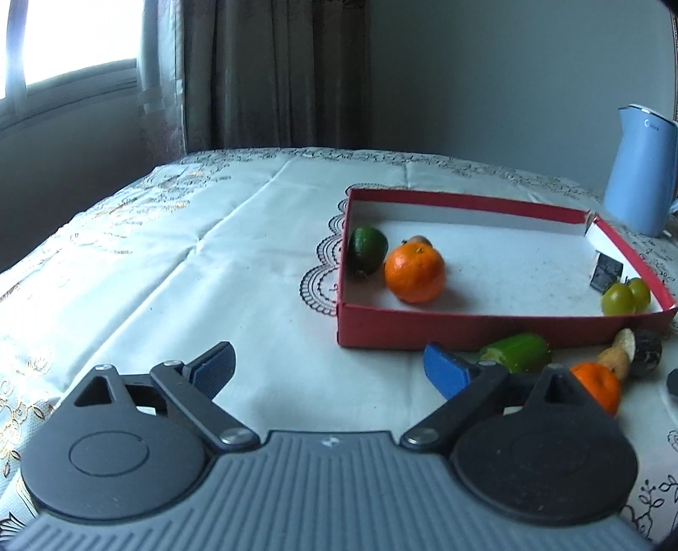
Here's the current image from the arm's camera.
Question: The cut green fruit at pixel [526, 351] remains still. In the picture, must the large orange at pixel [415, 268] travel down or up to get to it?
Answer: down

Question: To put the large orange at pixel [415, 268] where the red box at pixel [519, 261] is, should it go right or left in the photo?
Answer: right

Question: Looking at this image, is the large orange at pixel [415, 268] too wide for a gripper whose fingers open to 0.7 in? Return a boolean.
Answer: true

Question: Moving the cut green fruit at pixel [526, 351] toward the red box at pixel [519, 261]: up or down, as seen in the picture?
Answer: up

